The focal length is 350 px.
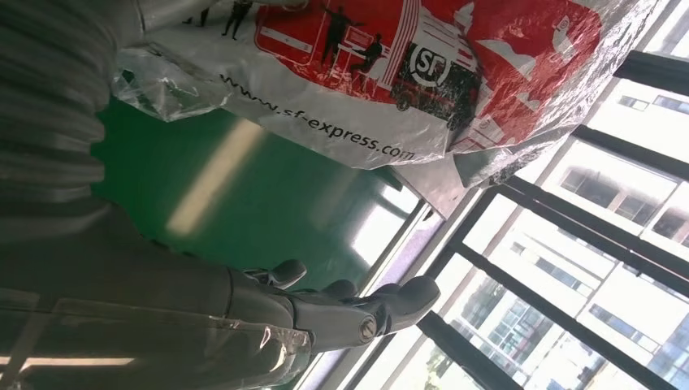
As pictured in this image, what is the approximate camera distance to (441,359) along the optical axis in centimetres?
242.3

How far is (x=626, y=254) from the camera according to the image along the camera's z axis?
6.917 ft

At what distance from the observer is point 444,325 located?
2.456 meters

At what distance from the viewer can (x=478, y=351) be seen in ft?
7.566

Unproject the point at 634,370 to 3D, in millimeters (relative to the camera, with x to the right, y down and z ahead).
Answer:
(1625, 955, 1932)

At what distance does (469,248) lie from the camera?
2.594 m

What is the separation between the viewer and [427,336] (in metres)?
2.490

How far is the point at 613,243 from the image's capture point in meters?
2.148

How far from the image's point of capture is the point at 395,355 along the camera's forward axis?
2576 mm

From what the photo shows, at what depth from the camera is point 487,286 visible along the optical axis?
8.042 feet
